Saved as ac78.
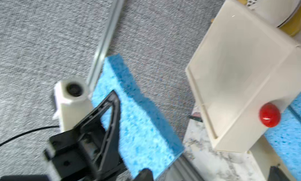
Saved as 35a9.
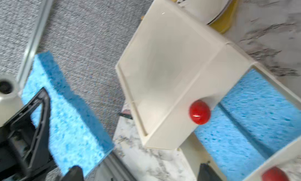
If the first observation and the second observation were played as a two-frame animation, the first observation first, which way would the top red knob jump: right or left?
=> Left.
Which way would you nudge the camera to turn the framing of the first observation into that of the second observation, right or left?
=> Right.
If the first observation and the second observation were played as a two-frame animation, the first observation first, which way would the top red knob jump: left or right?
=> Left.
